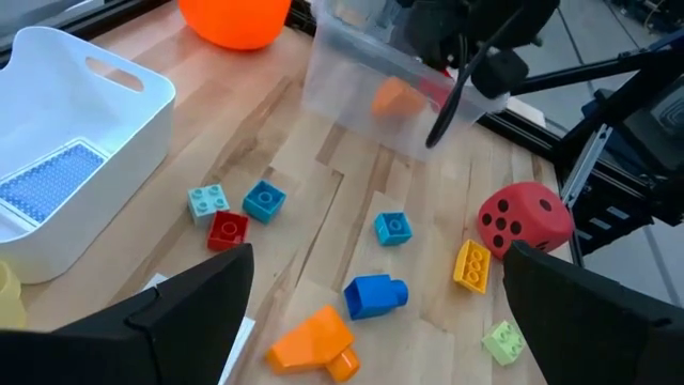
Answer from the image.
Query: If this shot were printed on clear film and looked at from the front, would the red plastic two-stud brick at pixel (227, 235) appear on the right or left of the pink-red die at pixel (524, 214)?
Result: Left.
Query: In a swap of the blue brick at pixel (376, 293) and the pink-red die at pixel (524, 214), is the blue brick at pixel (376, 293)'s trip across the image toward the right or left?
Result: Right.
Query: Which way does the red plastic two-stud brick at pixel (227, 235) travel if it's shoved outward, away from the photo's middle, right or left?
Result: Left.
